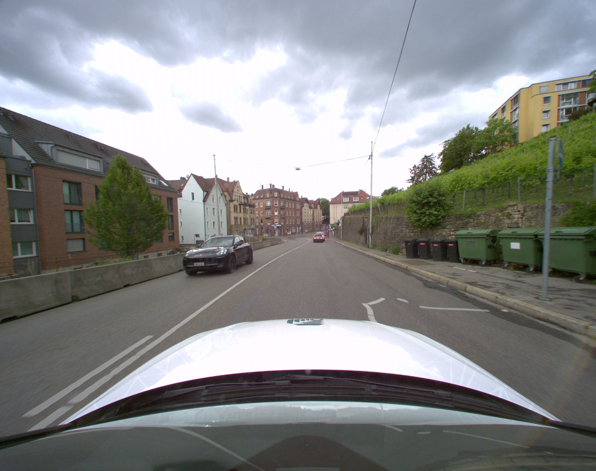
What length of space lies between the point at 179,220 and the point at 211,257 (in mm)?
41861

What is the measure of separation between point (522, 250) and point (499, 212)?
2.75 meters

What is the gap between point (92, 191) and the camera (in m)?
23.5

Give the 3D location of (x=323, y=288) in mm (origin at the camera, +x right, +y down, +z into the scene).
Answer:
(624, 1531, 6437)

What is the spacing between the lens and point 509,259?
25.8ft

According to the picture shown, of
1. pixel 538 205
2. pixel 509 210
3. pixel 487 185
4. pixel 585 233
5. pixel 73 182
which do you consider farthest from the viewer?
pixel 73 182

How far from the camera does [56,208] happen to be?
20.4 metres

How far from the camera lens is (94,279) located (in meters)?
6.60

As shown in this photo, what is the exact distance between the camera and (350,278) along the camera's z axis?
311 inches

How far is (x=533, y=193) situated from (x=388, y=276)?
9.91 m

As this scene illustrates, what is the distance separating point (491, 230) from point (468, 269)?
1805 mm

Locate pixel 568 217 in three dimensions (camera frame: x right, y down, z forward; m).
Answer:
(8.40, -0.53, 7.03)

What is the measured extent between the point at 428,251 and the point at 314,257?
6377 millimetres

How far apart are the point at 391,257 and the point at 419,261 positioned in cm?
251

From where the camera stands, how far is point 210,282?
758 centimetres

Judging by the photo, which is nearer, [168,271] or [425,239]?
[168,271]

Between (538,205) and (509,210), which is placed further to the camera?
(509,210)

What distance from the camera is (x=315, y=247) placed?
24.1 meters

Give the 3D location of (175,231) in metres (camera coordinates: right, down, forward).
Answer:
(-20.59, -0.38, 36.11)

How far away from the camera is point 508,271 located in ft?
25.1

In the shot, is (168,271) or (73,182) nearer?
(168,271)

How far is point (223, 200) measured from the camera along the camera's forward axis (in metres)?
52.9

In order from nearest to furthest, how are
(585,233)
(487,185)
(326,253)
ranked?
(585,233) < (487,185) < (326,253)
